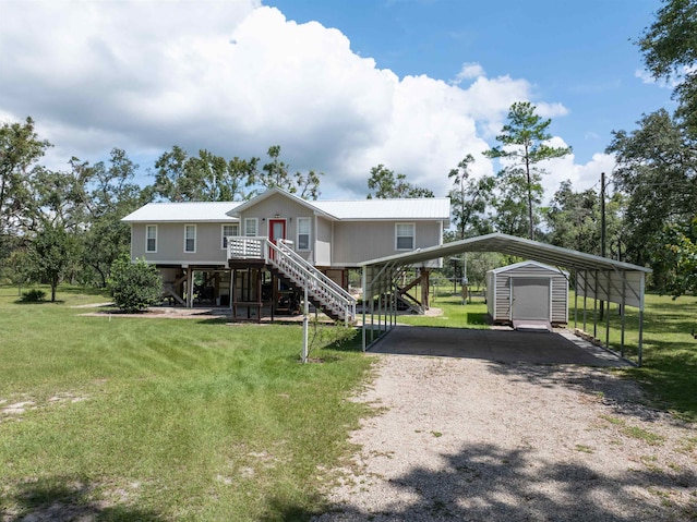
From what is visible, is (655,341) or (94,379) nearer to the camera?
(94,379)

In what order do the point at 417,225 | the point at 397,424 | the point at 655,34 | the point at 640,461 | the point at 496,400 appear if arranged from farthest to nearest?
the point at 417,225, the point at 655,34, the point at 496,400, the point at 397,424, the point at 640,461

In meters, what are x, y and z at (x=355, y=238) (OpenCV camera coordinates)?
(0.33, -1.14, 21.98)

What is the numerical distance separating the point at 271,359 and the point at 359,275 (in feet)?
109

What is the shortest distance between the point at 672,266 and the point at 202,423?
350 inches

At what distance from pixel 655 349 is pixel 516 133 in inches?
856

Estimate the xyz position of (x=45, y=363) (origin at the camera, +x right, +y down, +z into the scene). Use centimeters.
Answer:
(-655, 222, 959)

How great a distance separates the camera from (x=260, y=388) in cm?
784

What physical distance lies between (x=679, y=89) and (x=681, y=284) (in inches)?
364

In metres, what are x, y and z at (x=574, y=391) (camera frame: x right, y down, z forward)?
(4.14, 2.40, 8.15)

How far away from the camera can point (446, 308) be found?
2568cm

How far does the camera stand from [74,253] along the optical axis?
24999 millimetres

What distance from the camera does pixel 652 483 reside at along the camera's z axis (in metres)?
4.56

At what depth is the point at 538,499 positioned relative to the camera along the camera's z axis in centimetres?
419

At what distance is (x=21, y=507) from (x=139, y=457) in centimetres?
115

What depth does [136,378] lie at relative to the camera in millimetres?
8551

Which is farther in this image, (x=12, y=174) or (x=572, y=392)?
(x=12, y=174)

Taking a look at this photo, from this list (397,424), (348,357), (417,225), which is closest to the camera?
(397,424)

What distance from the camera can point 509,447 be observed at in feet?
17.9

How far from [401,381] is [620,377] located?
4681mm

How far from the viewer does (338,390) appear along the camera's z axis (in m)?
7.86

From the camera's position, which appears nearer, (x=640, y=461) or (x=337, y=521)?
(x=337, y=521)

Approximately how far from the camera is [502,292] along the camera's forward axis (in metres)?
18.1
